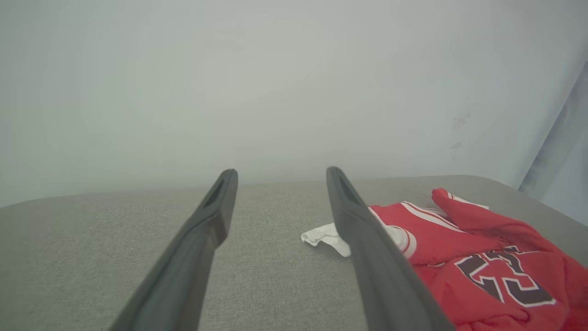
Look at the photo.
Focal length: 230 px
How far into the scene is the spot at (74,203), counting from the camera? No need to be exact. about 14 inches
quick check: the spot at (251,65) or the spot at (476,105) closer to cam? the spot at (251,65)
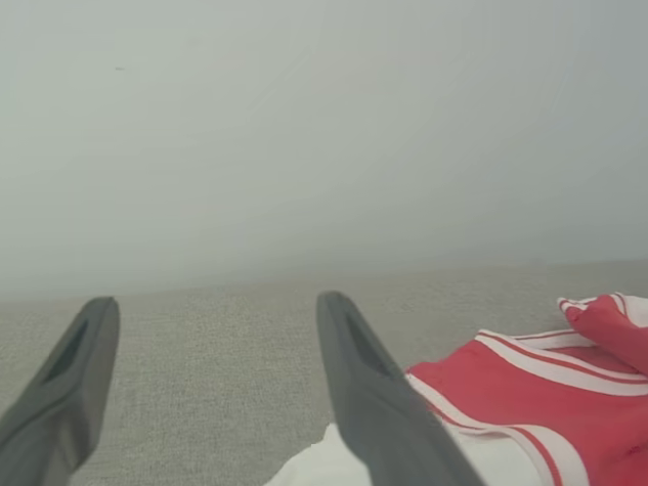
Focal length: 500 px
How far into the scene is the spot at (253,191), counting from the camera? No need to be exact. about 22 inches
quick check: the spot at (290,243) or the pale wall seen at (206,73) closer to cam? the pale wall seen at (206,73)
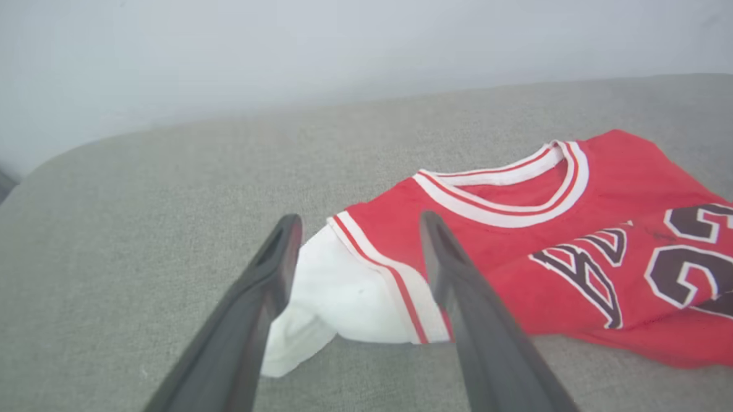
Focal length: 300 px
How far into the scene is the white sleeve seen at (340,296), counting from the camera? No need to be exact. about 6 inches
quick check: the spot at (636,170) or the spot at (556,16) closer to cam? the spot at (636,170)
